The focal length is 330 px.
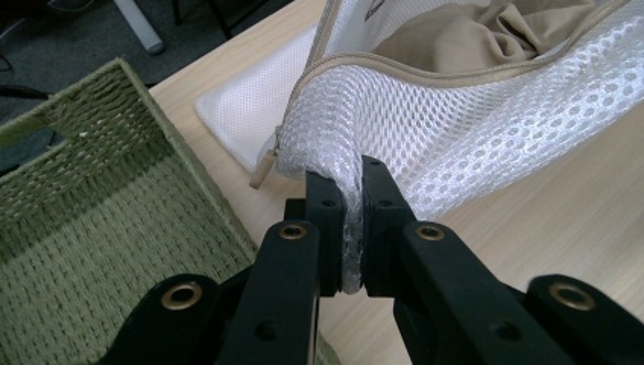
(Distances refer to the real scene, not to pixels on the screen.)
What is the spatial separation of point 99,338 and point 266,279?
1.175ft

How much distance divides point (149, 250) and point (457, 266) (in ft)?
1.18

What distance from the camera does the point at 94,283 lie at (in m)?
0.34

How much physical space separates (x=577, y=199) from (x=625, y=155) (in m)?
0.08

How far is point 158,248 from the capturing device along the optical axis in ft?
1.15

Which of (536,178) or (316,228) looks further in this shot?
(536,178)

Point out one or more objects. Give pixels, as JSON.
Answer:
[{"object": "beige cloth", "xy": [470, 35]}]

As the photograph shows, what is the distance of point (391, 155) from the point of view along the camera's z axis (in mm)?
157

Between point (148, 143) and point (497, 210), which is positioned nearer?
point (497, 210)

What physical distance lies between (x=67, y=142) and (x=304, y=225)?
35.9 cm

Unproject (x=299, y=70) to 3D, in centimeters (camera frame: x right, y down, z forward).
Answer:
(-2.9, -14.5, 42.7)

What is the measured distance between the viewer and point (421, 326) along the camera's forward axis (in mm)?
70

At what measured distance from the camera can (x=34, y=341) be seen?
322mm

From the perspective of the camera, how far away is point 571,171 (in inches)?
14.14

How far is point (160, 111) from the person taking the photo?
31.5cm

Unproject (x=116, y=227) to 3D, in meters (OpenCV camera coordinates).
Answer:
(-0.227, 0.049, 0.362)

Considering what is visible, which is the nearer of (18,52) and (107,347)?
(107,347)

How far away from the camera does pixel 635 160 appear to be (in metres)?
0.36
